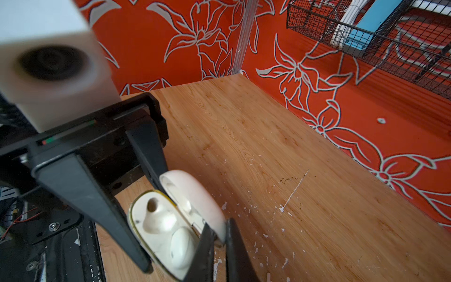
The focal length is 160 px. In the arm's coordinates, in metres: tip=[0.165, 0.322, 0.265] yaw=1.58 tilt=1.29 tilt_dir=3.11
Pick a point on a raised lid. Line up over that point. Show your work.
Raised lid: at (192, 195)
Spot straight below the gripper: (218, 226)
Error right in the picture ~ -0.017 m
Error up in the picture ~ 0.009 m
Picture right, in the arm's axes = (cos(yaw), sin(yaw)) = (cos(1.58), sin(1.58)) = (-0.009, 1.000)
Picture up, in the arm's axes = (-sin(yaw), cos(yaw)) = (-1.000, -0.009)
Move = error right * picture right + error up * picture up = -0.017 * (-0.009, 1.000) + 0.009 * (-1.000, -0.009) = (-0.009, -0.017) m
New position = tip + move = (0.165, 0.322) + (-0.009, -0.017) = (0.156, 0.305) m
Distance to move = sqrt((-0.009)**2 + (-0.017)**2) = 0.019 m
Lined up to begin with (within 0.02 m)? 0.019 < 0.02, so yes
